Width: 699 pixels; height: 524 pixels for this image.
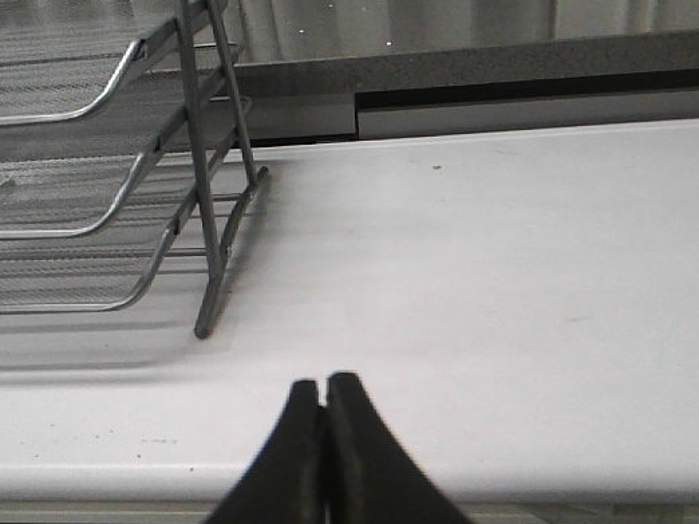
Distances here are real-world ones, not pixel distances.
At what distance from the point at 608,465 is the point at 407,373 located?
0.12 m

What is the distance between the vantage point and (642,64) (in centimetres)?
67.8

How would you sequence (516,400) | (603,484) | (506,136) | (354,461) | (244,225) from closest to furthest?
(354,461), (603,484), (516,400), (244,225), (506,136)

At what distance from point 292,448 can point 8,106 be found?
389 millimetres

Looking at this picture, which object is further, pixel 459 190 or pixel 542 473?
pixel 459 190

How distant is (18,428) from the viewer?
1.236 feet

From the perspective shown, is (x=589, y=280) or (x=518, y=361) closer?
(x=518, y=361)

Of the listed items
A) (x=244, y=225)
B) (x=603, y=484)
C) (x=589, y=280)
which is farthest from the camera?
(x=244, y=225)

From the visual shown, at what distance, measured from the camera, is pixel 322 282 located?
491 mm

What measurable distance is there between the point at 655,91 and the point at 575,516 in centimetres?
51.3

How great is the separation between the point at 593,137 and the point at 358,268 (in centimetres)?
33.5

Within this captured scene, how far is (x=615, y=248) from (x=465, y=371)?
0.607ft

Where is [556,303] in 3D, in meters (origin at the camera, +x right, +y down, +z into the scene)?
(0.137, 0.027, 0.447)

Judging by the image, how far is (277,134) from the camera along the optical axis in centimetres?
73.9

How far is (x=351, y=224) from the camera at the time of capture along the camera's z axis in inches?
22.26

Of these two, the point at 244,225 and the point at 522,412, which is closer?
the point at 522,412

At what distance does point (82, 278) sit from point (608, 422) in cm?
37.7

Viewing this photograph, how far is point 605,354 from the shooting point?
40.0 cm

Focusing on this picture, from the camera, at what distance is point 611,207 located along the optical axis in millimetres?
560

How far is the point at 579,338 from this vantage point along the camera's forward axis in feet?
1.36

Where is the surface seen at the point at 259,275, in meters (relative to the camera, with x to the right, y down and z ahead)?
(-0.070, 0.010, 0.504)

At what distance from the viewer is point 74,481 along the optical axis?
34.6cm

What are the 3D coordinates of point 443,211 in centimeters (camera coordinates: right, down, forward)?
(8.2, -4.4, 57.5)
